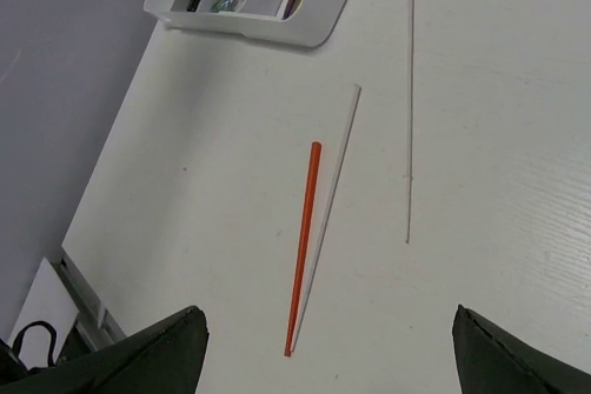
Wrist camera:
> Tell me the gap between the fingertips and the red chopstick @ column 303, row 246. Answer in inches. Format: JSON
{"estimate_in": 9.8}
